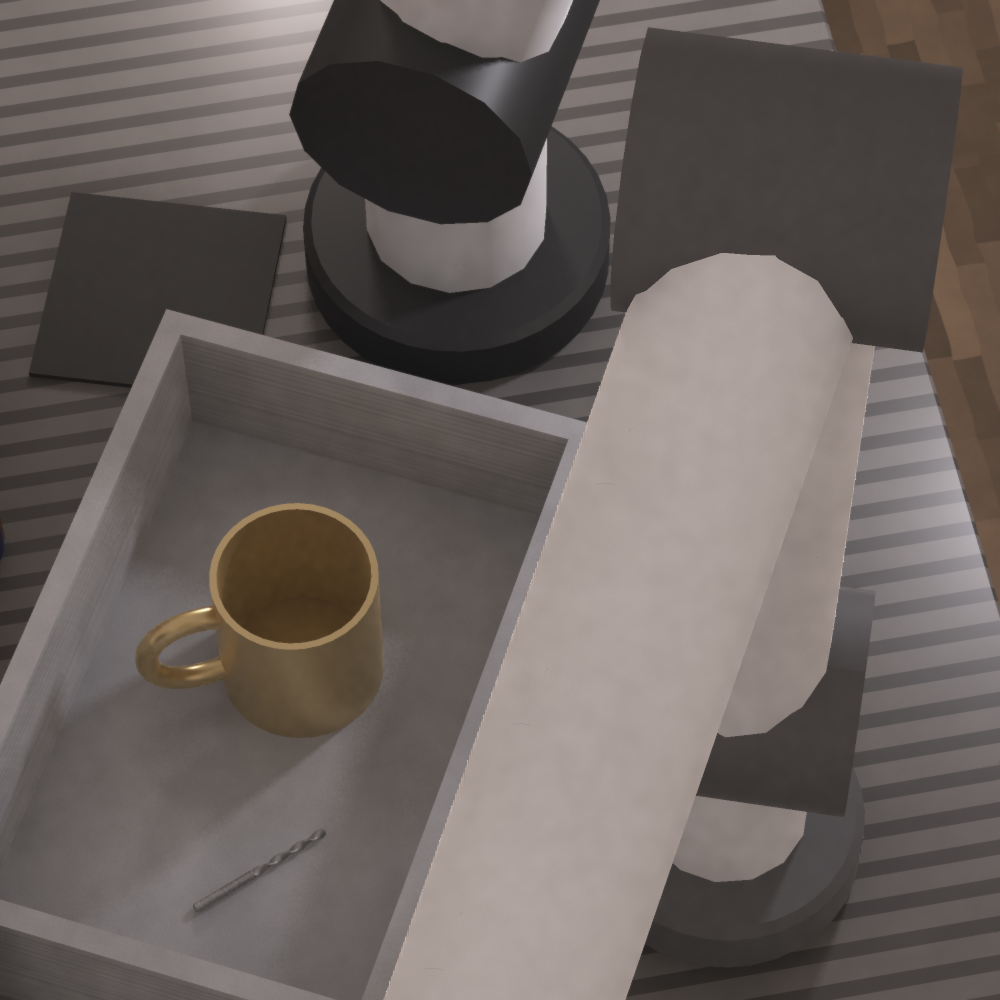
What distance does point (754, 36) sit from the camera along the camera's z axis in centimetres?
186.5

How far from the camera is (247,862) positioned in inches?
64.29

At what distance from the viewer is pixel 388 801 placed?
164.8cm

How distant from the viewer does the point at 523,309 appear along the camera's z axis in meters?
1.741

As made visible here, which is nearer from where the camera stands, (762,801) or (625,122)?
(762,801)

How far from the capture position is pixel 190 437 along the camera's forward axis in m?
1.744

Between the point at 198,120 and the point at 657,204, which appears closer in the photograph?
the point at 657,204

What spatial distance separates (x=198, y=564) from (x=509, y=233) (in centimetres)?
20.3

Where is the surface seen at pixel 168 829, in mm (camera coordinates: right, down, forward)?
(-142, 141, 1641)

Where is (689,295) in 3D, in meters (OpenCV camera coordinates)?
(0.057, -0.062, 1.156)

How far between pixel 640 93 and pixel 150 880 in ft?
1.918

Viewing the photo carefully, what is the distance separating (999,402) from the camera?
2.576m

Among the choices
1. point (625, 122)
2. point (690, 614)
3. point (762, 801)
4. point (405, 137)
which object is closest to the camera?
point (690, 614)

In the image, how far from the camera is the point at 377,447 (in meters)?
1.715

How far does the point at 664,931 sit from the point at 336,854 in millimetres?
148

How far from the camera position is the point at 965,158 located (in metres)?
2.681

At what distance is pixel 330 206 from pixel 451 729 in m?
0.264
